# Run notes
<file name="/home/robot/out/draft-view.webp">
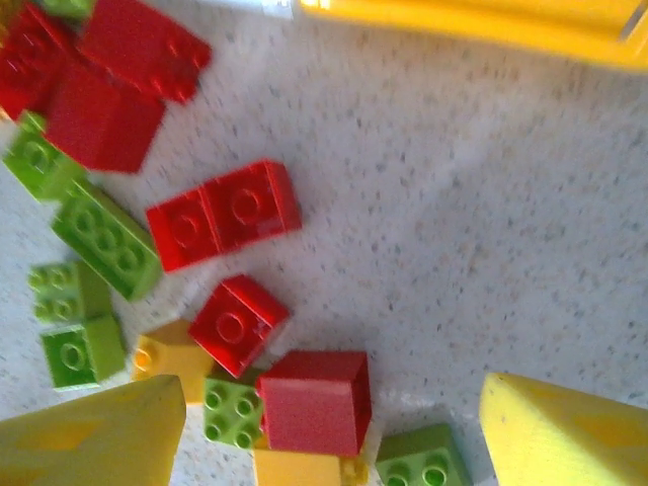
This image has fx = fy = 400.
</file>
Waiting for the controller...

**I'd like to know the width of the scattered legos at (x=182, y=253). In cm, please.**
3.2

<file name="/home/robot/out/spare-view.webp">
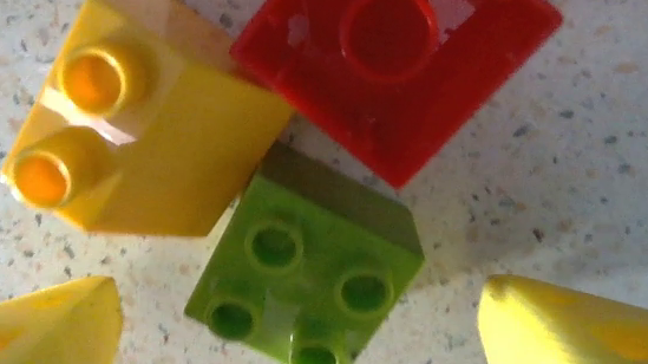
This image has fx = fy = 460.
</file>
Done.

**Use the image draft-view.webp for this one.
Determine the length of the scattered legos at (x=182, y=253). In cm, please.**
6.6

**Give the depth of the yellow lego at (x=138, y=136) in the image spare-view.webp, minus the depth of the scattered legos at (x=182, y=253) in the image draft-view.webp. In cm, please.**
-11.5

